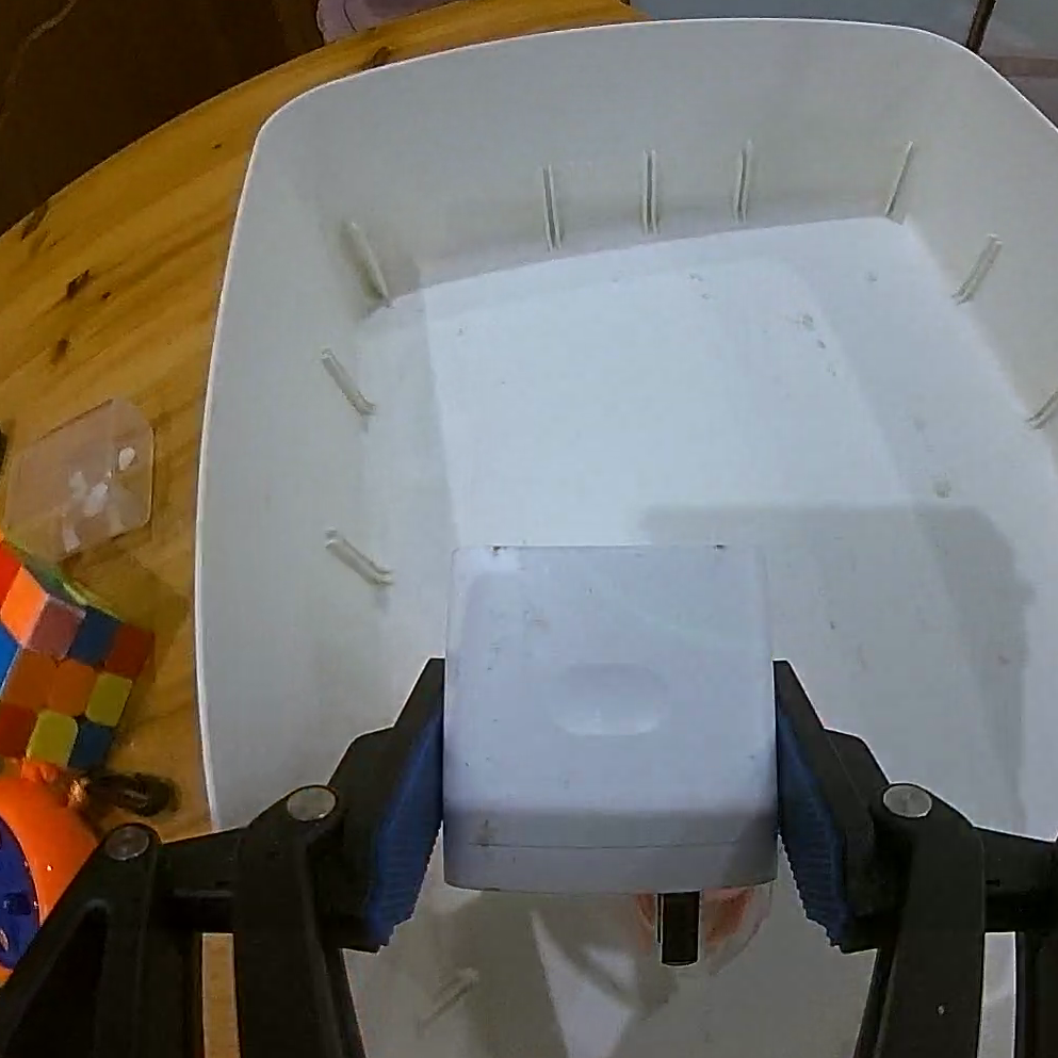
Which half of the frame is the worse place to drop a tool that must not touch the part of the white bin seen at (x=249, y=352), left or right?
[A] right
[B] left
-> [B]
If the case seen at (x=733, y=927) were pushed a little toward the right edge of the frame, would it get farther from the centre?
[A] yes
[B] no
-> [A]
